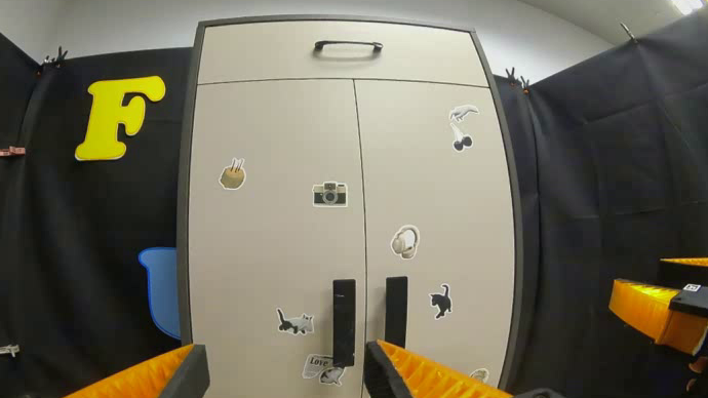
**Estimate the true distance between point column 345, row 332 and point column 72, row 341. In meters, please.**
Approximately 0.824 meters.

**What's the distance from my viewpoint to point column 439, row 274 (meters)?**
0.458 meters from the camera.

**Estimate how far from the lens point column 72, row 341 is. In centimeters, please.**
About 58.1 centimeters from the camera.

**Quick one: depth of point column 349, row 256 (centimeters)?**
Maybe 44.2 centimeters.

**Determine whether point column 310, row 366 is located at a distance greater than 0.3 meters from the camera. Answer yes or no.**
yes

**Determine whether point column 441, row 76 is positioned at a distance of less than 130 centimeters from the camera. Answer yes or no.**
yes

